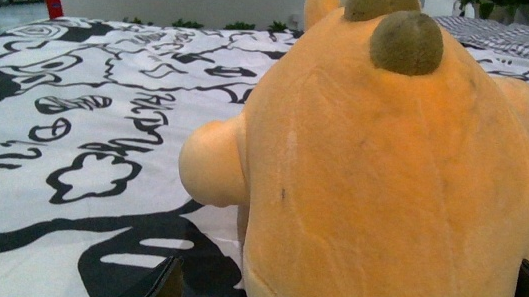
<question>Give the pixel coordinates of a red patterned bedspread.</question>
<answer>I'd need a view that shows the red patterned bedspread, and this one doesn't.</answer>
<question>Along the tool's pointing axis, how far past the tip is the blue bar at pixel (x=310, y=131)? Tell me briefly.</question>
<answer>There isn't a blue bar in this view.</answer>
